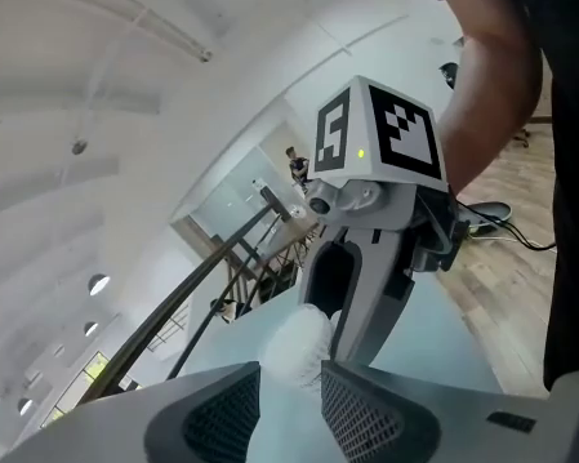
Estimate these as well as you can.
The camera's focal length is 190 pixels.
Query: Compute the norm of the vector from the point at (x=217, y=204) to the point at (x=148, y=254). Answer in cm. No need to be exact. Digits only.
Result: 207
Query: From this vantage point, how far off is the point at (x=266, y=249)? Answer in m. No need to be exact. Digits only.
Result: 1.56
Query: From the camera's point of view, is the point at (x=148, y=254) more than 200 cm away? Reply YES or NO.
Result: YES
